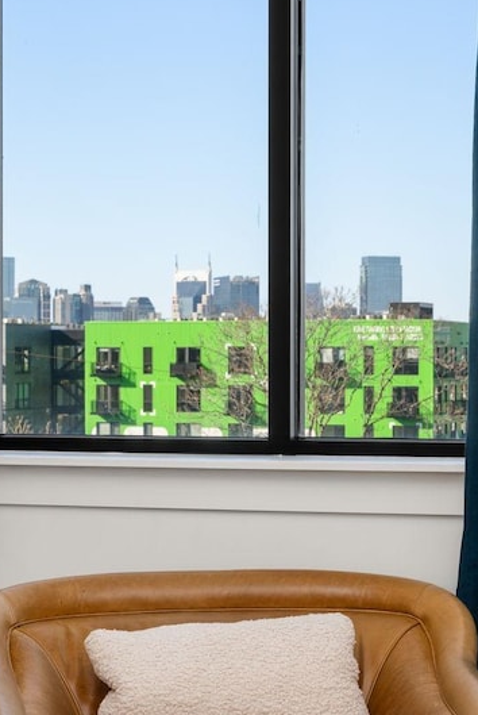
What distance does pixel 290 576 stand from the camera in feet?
10.3

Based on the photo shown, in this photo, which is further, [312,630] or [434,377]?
[434,377]

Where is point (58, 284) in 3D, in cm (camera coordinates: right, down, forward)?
(-48, -19, 376)

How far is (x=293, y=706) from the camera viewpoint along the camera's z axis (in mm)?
2845

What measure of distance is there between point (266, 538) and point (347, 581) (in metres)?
0.36

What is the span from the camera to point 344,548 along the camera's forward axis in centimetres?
338

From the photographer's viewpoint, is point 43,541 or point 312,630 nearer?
point 312,630

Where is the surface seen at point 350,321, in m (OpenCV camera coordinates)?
(0.28, -0.09, 3.58)

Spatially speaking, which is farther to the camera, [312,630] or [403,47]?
[403,47]

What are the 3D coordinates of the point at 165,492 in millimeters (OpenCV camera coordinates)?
(-181, 331, 3458)

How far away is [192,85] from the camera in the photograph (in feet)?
12.1

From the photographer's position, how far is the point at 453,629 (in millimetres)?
2883

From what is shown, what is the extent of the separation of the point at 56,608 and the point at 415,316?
46.0 inches

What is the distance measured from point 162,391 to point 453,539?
86cm

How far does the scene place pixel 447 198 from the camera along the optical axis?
3523 millimetres

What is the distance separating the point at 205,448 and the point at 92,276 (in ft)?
1.83

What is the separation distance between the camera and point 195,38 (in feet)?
12.1

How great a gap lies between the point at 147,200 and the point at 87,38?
46 centimetres

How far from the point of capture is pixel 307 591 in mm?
3103

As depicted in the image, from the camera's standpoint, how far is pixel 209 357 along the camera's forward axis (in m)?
3.65

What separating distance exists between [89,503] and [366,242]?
0.95 meters
